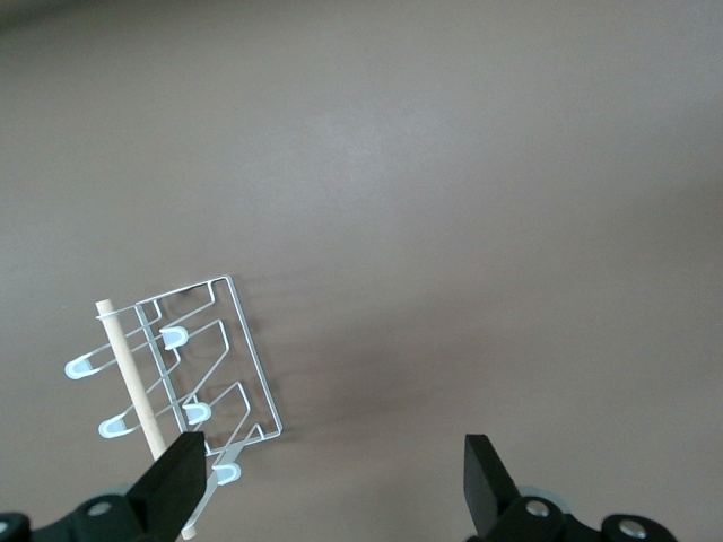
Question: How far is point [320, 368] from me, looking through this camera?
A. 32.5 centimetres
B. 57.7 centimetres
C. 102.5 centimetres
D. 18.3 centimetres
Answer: B. 57.7 centimetres

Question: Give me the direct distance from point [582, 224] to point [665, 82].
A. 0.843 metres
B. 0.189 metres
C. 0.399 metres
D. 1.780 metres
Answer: B. 0.189 metres

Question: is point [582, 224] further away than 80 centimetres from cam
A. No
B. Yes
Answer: A. No

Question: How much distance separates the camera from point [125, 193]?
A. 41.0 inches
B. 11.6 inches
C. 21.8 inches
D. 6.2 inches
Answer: C. 21.8 inches

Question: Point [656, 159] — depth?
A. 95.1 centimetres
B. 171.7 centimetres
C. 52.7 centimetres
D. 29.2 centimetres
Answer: C. 52.7 centimetres

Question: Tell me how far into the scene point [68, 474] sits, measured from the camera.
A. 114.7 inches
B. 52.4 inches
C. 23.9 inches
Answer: C. 23.9 inches

